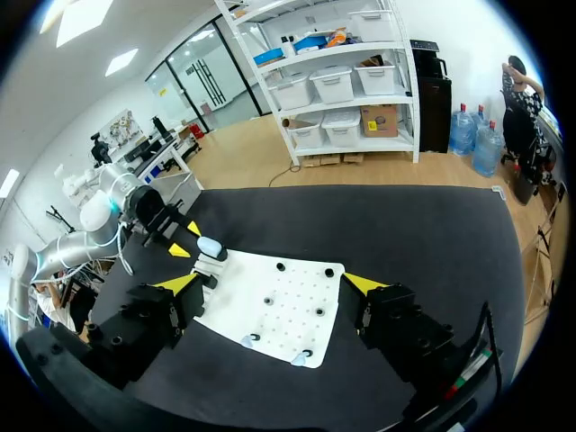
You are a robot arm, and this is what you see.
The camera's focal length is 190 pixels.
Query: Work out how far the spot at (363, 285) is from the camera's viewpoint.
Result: around 8.2 centimeters
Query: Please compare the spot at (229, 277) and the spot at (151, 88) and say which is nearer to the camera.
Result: the spot at (229, 277)
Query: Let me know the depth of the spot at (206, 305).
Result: around 29.7 centimeters
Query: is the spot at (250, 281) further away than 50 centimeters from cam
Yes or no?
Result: no
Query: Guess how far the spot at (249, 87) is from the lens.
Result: around 305.7 centimeters
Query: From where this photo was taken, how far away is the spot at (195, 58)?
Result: around 261.9 centimeters
